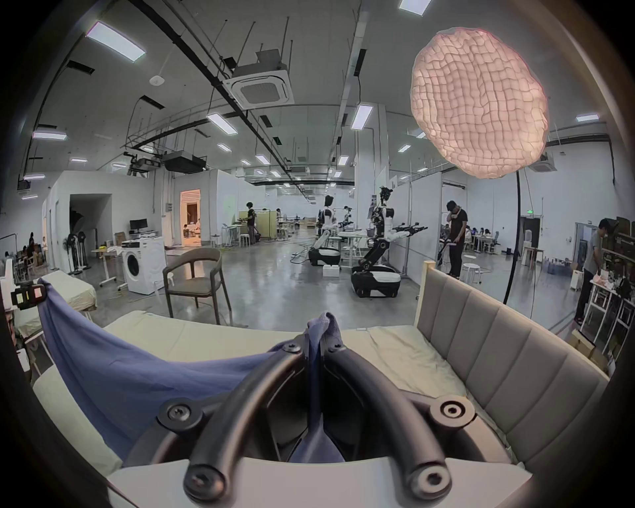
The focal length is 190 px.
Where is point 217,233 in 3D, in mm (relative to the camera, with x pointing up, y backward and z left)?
(828, -6651, 3929)

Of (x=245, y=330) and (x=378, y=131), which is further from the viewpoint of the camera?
(x=378, y=131)

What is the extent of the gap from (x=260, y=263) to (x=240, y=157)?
566.7cm

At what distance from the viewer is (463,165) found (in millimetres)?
783

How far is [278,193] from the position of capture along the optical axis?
25.746 feet

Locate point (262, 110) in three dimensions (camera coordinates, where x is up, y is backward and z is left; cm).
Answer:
(522.8, -533.1, 199.6)

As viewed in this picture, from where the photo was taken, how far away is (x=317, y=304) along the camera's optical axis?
7.770ft

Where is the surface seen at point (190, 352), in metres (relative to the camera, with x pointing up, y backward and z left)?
(-0.474, -0.696, 0.614)

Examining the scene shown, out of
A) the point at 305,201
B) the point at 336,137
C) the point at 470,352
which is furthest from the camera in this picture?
the point at 305,201

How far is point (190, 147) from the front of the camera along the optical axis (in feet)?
19.026

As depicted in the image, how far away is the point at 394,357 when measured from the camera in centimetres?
73.6

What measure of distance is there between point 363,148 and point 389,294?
5.165 m

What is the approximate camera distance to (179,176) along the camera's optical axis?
626.0 centimetres

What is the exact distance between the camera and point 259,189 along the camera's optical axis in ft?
24.963

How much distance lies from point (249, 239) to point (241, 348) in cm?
653.6

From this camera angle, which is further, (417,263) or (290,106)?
(290,106)

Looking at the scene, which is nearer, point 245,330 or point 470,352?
point 470,352

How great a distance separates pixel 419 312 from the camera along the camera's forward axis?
37.18 inches

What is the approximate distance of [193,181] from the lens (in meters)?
6.323

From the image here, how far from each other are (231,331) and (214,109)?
6.795 m

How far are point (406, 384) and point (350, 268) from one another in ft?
11.094

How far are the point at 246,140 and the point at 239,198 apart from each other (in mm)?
2522

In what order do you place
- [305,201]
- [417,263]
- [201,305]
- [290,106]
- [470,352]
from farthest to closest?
[305,201] → [290,106] → [417,263] → [201,305] → [470,352]
